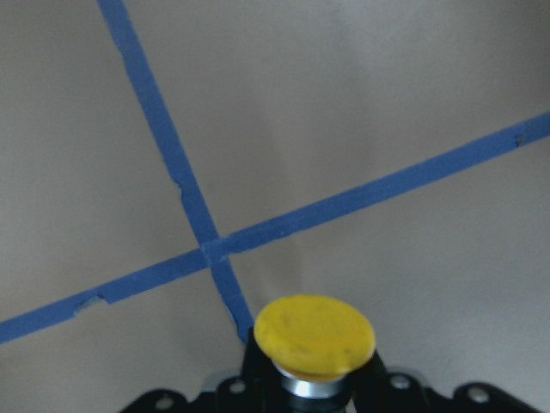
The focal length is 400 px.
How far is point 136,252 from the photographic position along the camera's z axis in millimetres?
178

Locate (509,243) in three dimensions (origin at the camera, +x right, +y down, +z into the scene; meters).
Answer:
(0.105, 0.016, 0.179)

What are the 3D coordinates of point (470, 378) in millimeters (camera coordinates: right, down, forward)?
(93, 82, 191)

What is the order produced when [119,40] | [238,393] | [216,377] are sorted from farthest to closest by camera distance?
[216,377]
[119,40]
[238,393]

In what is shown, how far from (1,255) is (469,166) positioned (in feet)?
0.692

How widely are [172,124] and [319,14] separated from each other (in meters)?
0.075

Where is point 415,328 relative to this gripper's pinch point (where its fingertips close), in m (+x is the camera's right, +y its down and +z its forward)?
(0.053, -0.002, 0.025)

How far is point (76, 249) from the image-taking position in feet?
0.583

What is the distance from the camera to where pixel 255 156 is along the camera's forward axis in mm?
171

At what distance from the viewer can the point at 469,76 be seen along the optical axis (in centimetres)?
16.6

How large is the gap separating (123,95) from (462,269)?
0.547 feet

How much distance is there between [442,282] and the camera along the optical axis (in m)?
0.182

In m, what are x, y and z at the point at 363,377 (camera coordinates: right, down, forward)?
(0.027, 0.052, 0.122)

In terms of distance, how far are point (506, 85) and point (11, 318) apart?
0.797 ft

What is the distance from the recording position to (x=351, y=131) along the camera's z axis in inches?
6.66

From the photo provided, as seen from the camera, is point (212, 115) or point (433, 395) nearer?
point (433, 395)

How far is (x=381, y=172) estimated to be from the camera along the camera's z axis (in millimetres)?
172

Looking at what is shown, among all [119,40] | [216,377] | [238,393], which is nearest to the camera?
[238,393]

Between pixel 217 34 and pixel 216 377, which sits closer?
pixel 217 34

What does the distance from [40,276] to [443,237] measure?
182 mm

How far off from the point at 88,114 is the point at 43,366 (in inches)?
4.74

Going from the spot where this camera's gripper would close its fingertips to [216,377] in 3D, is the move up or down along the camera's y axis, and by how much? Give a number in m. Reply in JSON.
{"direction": "down", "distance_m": 0.022}

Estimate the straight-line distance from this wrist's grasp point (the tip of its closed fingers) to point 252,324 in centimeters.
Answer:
3.4

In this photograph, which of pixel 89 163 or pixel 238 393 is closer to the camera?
pixel 238 393

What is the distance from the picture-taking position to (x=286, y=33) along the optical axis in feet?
0.532

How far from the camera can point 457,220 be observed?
0.177 m

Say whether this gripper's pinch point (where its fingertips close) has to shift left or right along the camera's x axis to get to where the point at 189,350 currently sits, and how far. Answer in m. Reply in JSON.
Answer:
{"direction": "left", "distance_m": 0.053}
